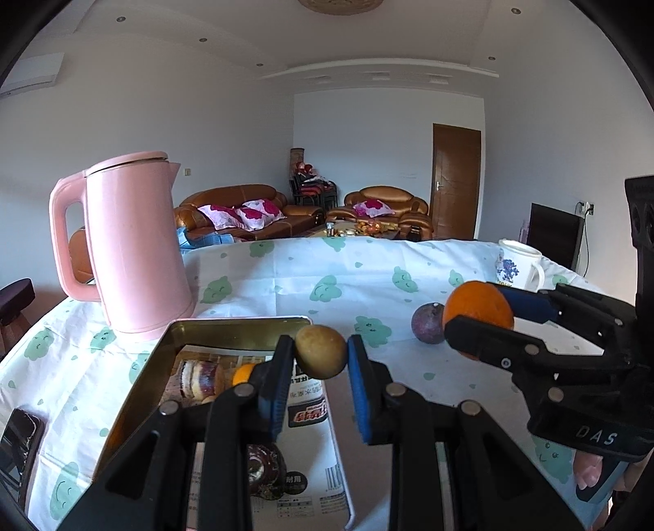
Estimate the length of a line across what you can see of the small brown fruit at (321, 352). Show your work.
True size ~ 2.6 cm
Edges: (321, 324), (321, 379)
Size in the image = 379 - 324 = 55 px
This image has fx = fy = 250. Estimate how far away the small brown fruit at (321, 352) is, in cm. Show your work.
Distance from the camera = focal length * true size / size in the image = 250 * 2.6 / 55 = 11.8 cm
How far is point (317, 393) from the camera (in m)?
0.20
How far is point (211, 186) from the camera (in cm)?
280.2
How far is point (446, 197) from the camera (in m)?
3.75
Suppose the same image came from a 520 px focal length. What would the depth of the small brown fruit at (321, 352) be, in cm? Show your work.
Distance from the camera = focal length * true size / size in the image = 520 * 2.6 / 55 = 24.6 cm
